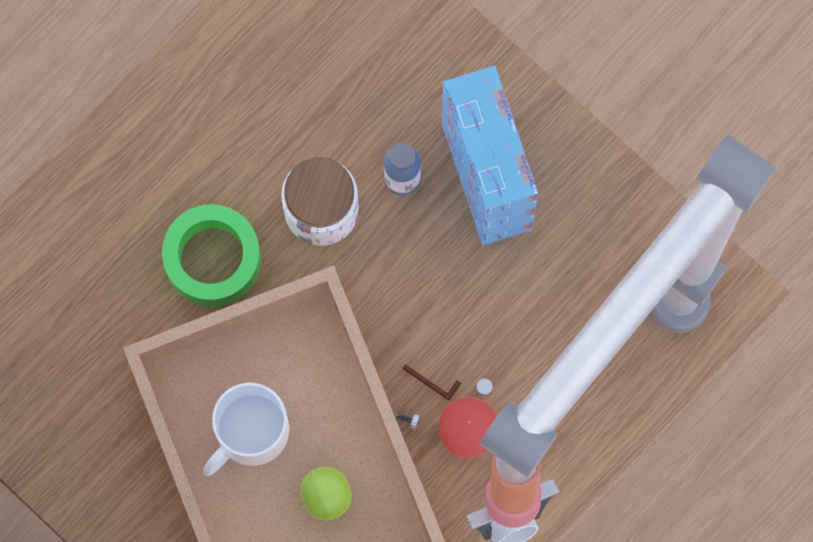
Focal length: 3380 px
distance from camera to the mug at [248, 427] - 3.94 m
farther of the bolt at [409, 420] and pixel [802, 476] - pixel [802, 476]
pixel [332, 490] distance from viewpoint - 3.86 m
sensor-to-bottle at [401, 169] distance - 3.89 m
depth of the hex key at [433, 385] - 3.95 m
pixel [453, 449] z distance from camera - 3.89 m
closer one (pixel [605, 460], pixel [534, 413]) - pixel [534, 413]
